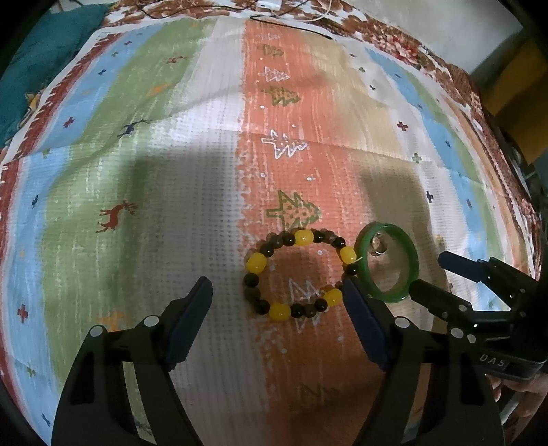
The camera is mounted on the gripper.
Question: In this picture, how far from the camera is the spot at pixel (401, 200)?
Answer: 20.0 cm

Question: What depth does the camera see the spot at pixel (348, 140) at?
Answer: 20.8 cm

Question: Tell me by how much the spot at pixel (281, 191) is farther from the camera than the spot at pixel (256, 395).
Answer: 5.9 cm

